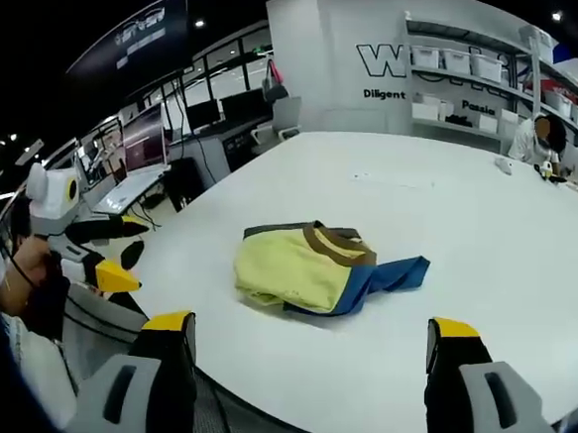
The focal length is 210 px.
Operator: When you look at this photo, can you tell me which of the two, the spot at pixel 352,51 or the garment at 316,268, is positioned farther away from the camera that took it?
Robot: spot at pixel 352,51
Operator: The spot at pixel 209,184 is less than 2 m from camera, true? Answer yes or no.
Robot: no
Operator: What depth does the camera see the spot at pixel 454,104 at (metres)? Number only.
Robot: 1.68
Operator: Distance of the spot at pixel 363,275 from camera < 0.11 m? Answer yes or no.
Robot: no
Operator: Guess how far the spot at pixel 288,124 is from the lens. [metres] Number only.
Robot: 2.21
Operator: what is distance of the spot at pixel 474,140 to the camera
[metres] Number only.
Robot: 1.64
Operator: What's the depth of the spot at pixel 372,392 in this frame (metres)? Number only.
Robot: 0.16
